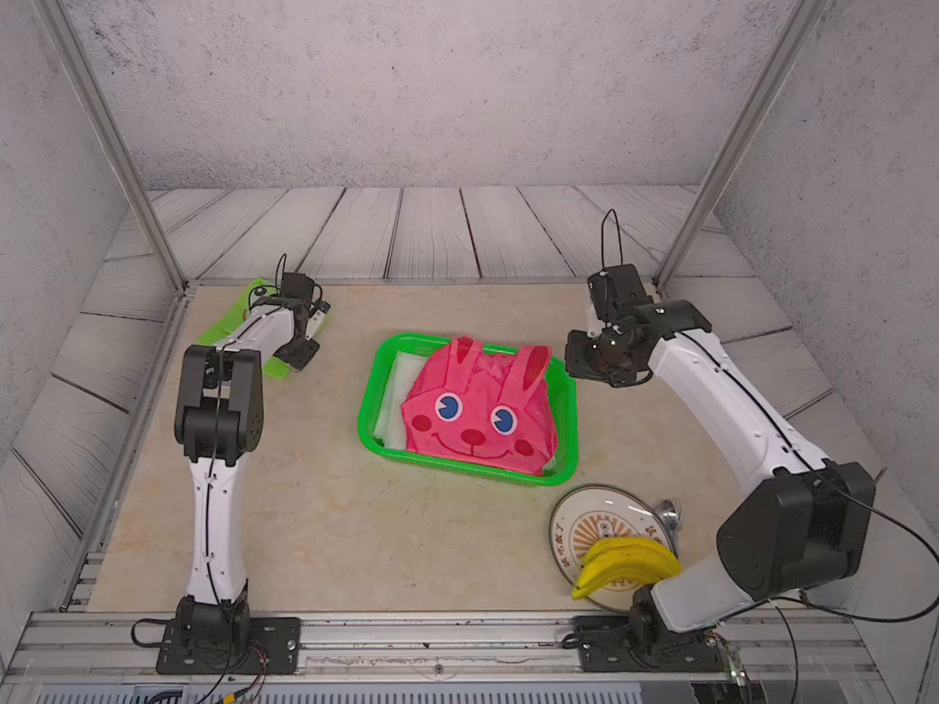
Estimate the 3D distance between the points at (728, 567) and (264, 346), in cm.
58.1
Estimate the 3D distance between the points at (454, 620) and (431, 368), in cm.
40.9
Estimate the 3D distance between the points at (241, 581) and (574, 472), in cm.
53.0
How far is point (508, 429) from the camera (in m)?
0.897
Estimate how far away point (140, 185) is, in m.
1.052
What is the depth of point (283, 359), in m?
0.993
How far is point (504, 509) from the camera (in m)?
0.878
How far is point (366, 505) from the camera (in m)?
0.887
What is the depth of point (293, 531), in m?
0.861
